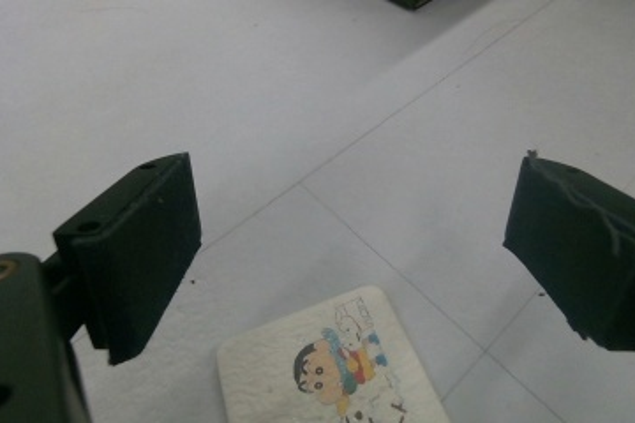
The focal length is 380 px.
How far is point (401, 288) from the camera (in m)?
0.135
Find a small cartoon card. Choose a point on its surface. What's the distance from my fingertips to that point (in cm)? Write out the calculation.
Where the fingertips would meet: at (345, 195), depth ~ 10.8 cm
Small cartoon card: at (323, 365), depth ~ 11.7 cm
Forward = object depth - fingertip depth = 11.7 - 10.8 = 0.9 cm
Right of the fingertips ~ -0.6 cm
Down from the fingertips ~ 5.2 cm
Total distance = sqrt(forward**2 + right**2 + down**2) = sqrt(0.9**2 + (-0.6)**2 + 5.2**2) = 5.3 cm
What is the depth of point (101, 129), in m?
0.188
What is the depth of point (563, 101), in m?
0.178
